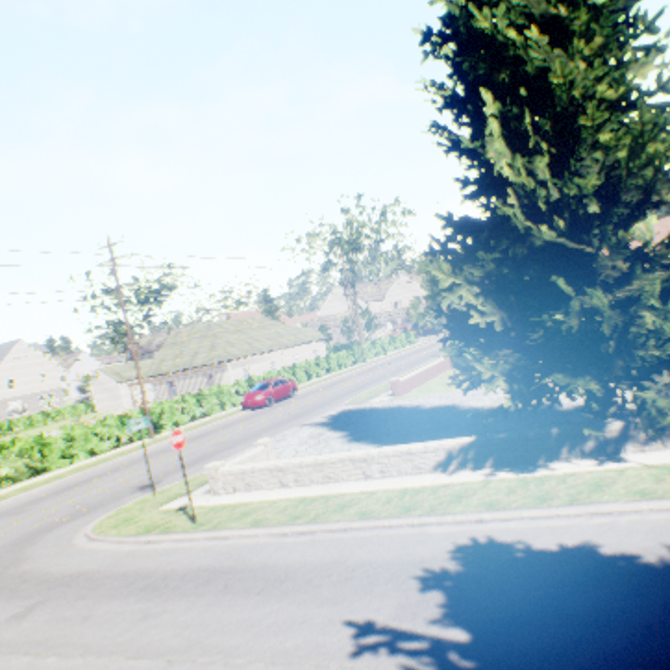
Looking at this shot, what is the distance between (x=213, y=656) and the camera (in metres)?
8.00

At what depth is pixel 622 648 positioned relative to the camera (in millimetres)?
6006

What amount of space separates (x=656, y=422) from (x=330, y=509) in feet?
23.4

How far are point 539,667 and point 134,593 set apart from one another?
7.77 m

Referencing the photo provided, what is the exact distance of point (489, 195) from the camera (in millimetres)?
13031

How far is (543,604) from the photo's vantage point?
23.8 ft

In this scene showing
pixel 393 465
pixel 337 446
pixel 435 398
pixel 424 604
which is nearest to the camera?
pixel 424 604

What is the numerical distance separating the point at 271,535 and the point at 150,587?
2542mm

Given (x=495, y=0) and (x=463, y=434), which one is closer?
(x=495, y=0)

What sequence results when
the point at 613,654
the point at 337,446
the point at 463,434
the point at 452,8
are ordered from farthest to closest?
the point at 337,446, the point at 463,434, the point at 452,8, the point at 613,654

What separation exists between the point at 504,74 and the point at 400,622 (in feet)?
33.5

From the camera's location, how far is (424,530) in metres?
10.8

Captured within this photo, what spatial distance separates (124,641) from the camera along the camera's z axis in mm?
9119

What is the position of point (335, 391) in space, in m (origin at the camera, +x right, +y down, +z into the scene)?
(0.18, 3.86, 39.97)

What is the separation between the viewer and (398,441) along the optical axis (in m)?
19.1

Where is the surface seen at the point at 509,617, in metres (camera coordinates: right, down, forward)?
(2.18, 3.50, 7.14)

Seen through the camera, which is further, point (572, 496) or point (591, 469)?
point (591, 469)

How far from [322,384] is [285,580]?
38637 mm

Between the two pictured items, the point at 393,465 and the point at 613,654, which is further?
the point at 393,465

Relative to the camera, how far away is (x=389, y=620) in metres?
7.78

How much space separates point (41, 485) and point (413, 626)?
76.5 feet

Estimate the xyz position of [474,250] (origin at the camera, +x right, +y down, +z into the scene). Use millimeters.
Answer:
(3360, -1986, 13917)

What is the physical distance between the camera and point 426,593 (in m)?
8.30
